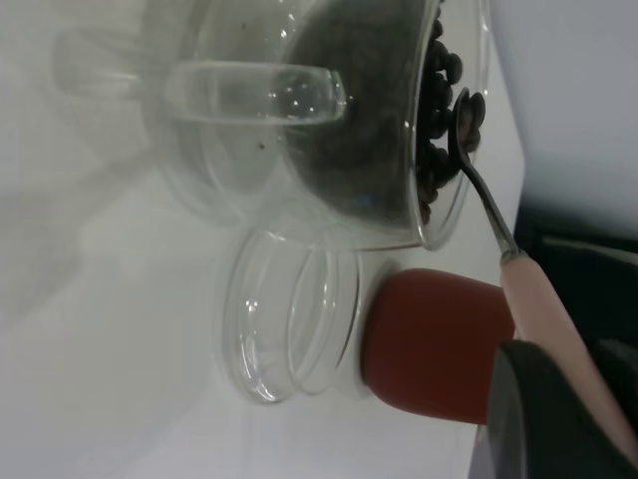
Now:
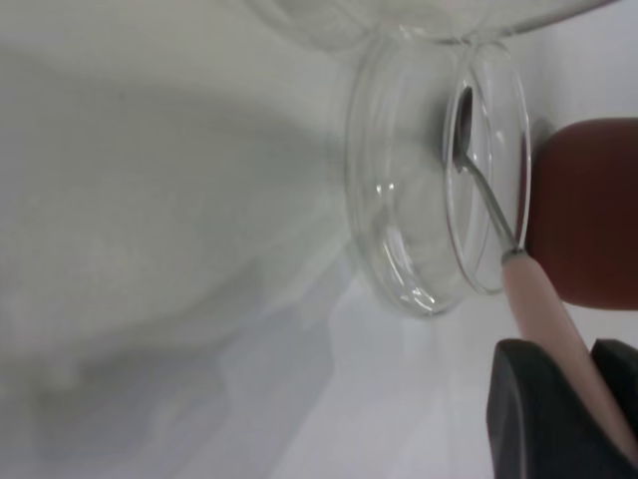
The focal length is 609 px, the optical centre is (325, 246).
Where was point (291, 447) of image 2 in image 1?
out of view
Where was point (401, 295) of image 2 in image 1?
[249, 387]
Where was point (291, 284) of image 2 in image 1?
[169, 373]
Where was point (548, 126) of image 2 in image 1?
[389, 265]
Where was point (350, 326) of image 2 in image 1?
[204, 406]
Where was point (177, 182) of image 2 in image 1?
[112, 304]
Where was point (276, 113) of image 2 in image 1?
[183, 261]
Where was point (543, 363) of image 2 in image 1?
on the gripper
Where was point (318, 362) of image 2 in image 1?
[176, 430]
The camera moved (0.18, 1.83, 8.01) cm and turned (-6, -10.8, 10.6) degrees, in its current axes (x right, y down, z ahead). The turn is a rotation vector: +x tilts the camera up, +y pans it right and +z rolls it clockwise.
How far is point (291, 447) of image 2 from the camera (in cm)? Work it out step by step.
Match in image 1: out of view, so can't triangulate
Depth ≈ 15.2 cm
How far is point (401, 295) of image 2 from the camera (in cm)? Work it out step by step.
Match in image 1: (249, 387)
Lens distortion: small
Without the rotation = (249, 387) rotated by (6, 10.8, -10.6) degrees = (385, 322)
Shift in y = 322 − 295 = 27 px
Pixels from centre = 322 − 246 = 76 px
Depth = (focal length × move down − pixels from centre × move ahead) / shift = (609 × 1.83 − 76 × 8.01) / 27 = (1114.47 − 608.76) / 27 = 505.71 / 27 = 18.7 cm
